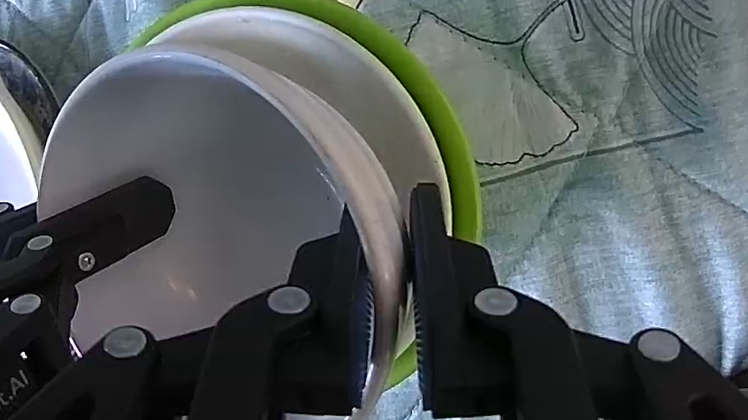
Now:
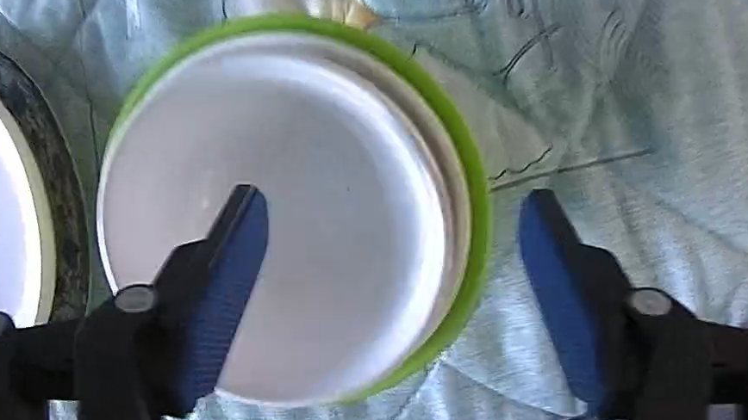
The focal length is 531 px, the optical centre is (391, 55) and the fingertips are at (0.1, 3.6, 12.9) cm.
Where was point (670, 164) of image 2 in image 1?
[718, 146]
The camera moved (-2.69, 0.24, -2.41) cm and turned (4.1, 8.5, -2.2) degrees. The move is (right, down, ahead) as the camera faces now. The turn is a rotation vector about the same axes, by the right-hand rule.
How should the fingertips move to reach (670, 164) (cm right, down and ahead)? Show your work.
Match in image 1: (718, 146)
Lens distortion: too large to triangulate
Depth by eye ≈ 19.3 cm
Right of the camera ≈ 11.4 cm
Down from the camera ≈ 4.5 cm
From the fingertips = (right, down, depth) − fingertips = (11.4, 4.5, 19.3) − (0.1, 3.6, 12.9) = (11.3, 0.9, 6.4) cm
Between the fingers? no
